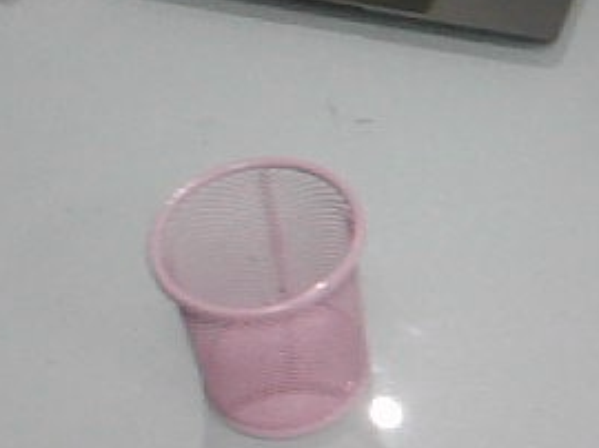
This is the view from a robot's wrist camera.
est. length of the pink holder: 0.12 meters
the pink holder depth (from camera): 0.51 meters
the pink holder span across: 0.08 meters
